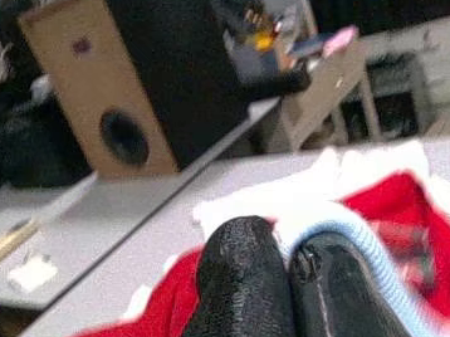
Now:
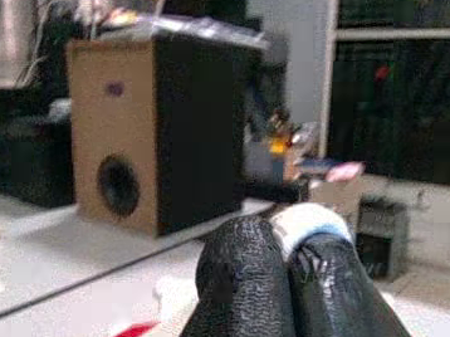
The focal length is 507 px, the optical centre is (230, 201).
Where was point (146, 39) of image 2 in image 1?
out of view
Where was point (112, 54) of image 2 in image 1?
[64, 13]
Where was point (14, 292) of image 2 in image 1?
[67, 269]
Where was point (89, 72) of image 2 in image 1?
[51, 39]
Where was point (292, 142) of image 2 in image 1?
[276, 31]
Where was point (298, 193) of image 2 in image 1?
[298, 78]
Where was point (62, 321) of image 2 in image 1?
[119, 277]
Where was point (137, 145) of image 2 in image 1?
[124, 93]
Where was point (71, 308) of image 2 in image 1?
[123, 264]
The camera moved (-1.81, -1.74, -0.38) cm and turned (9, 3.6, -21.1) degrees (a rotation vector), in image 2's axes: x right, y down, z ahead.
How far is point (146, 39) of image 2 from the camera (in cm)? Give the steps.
In image 1: out of view, so can't triangulate
Depth by eye ≈ 83.5 cm
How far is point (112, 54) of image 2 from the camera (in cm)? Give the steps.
In image 1: (64, 13)
Lens distortion: small
Corrected for the turn = (64, 13) rotated by (-9, -3.6, 21.1) degrees = (101, 45)
Disparity in x = 101 - 112 = -11 px
Pixels from centre = 101 - 230 = -129 px
Depth = (focal length · move right - pixels from centre · move ahead) / disparity = (507 · (-1.81) - (-129) · (-0.38)) / (-11) = (-917.67 - 49.02) / (-11) = -966.69 / (-11) = 87.9 cm
